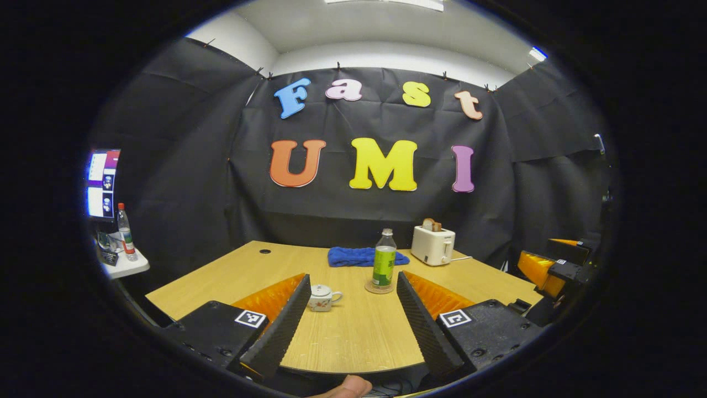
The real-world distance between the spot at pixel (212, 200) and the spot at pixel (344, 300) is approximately 81.3 centimetres.
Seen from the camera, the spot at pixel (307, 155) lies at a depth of 83.8 centimetres.
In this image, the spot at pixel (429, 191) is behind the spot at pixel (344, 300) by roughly 41.7 centimetres.
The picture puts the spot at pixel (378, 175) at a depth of 81.9 centimetres.
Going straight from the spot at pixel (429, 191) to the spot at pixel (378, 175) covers 27.0 centimetres.
